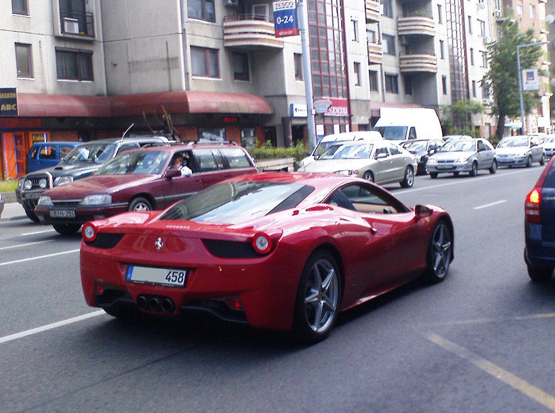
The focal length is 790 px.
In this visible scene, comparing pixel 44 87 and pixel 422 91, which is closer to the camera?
pixel 44 87

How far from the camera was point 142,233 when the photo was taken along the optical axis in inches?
222

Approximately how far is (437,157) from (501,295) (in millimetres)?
22005

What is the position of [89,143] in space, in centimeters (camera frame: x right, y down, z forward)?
(-466, -156, 1951)

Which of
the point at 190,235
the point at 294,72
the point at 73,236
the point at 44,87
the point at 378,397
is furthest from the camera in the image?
the point at 294,72

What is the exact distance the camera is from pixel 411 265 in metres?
7.24

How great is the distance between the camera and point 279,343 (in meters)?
5.72

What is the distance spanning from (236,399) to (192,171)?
10517mm

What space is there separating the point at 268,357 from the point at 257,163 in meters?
25.4

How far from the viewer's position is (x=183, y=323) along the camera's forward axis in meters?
6.29

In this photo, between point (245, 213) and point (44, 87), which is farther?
point (44, 87)

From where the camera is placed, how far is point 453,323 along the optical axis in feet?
20.4

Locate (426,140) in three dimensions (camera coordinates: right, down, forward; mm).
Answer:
(6636, -2955, 35329)

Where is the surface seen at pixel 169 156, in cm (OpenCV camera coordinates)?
(-198, -91, 1441)

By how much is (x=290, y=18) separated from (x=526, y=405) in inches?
959

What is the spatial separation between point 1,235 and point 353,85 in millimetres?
35280

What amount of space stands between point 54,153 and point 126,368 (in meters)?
20.4

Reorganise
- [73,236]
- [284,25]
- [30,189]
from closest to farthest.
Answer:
[73,236]
[30,189]
[284,25]

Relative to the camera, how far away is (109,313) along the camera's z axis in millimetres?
6461

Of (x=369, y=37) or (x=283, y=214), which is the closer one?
(x=283, y=214)

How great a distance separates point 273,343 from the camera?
5.72 m

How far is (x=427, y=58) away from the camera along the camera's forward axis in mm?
58240

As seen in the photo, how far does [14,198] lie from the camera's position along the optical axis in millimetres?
22433
